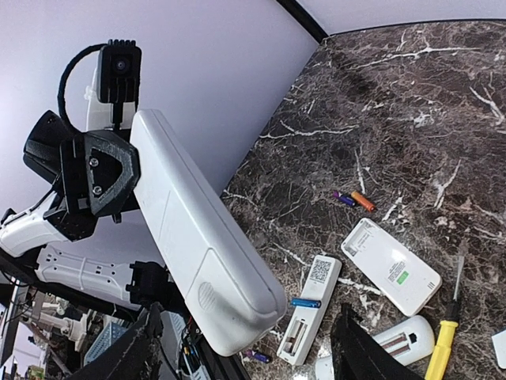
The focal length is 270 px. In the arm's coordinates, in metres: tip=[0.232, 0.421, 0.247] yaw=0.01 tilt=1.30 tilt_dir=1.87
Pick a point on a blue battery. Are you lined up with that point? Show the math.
Blue battery: pixel (303, 302)
Going straight down, the gripper lands at: (246, 328)
Error right in the picture ≈ -0.113 m, after correcting for the viewing angle (in raw pixels, the point is right of the landing spot)
Error up in the picture ≈ 0.083 m
Picture right, in the arm's axes = (cos(yaw), sin(yaw)) = (cos(0.01), sin(0.01)) = (1.000, 0.010)
Picture up, in the arm's axes = (-sin(yaw), cos(yaw)) = (-0.010, 1.000)
Move = error right * picture right + error up * picture up = -0.113 * (1.000, 0.010) + 0.083 * (-0.010, 1.000) = (-0.114, 0.082) m
New position = tip + move = (0.232, 0.421) + (-0.114, 0.082) = (0.118, 0.503) m
Distance to move = sqrt((-0.114)^2 + 0.082^2) = 0.140 m
Lined up (within 0.02 m)? 0.140 >= 0.02, so no
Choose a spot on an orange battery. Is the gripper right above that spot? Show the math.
Orange battery: pixel (356, 194)
Going straight down, the gripper lands at: (246, 328)
Error right in the picture ≈ -0.013 m, after correcting for the viewing angle (in raw pixels, the point is right of the landing spot)
Error up in the picture ≈ 0.211 m
Picture right, in the arm's axes = (cos(yaw), sin(yaw)) = (cos(0.01), sin(0.01)) = (1.000, 0.010)
Picture up, in the arm's axes = (-sin(yaw), cos(yaw)) = (-0.010, 1.000)
Move = error right * picture right + error up * picture up = -0.013 * (1.000, 0.010) + 0.211 * (-0.010, 1.000) = (-0.015, 0.211) m
New position = tip + move = (0.232, 0.421) + (-0.015, 0.211) = (0.217, 0.632) m
Distance to move = sqrt((-0.015)^2 + 0.211^2) = 0.212 m
Lined up (within 0.02 m)? 0.212 >= 0.02, so no
